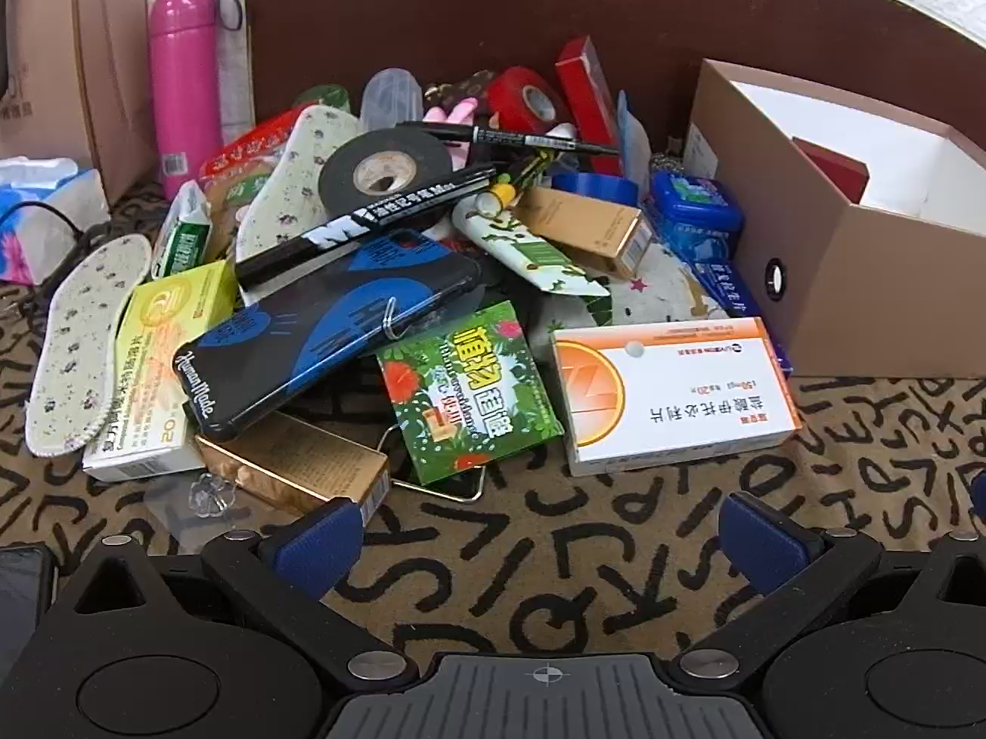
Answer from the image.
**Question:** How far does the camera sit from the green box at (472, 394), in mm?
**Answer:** 226 millimeters.

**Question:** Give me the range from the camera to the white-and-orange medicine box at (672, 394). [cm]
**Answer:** 25.5 centimeters.

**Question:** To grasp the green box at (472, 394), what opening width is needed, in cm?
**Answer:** 6.1 centimeters.

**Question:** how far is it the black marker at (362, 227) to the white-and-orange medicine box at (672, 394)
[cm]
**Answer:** 17.1 centimeters.

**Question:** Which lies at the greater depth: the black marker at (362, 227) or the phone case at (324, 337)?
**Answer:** The black marker.

